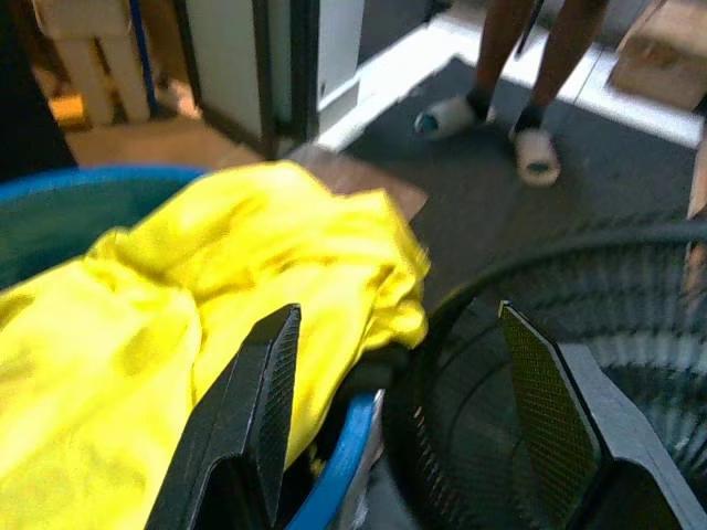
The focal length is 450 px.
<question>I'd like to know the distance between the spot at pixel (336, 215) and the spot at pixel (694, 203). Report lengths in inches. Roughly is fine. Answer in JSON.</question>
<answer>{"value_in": 50}</answer>
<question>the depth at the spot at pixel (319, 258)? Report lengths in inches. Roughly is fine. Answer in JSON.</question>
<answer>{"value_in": 10}</answer>
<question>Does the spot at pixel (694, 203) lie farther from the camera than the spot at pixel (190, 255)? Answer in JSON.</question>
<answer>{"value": true}</answer>
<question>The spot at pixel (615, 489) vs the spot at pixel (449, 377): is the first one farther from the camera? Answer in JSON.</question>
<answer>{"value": false}</answer>
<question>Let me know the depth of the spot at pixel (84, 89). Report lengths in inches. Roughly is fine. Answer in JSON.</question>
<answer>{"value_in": 45}</answer>
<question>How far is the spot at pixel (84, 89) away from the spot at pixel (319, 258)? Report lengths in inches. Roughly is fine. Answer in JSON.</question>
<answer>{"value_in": 47}</answer>
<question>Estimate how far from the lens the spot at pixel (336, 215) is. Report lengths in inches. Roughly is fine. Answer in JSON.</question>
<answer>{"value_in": 11}</answer>
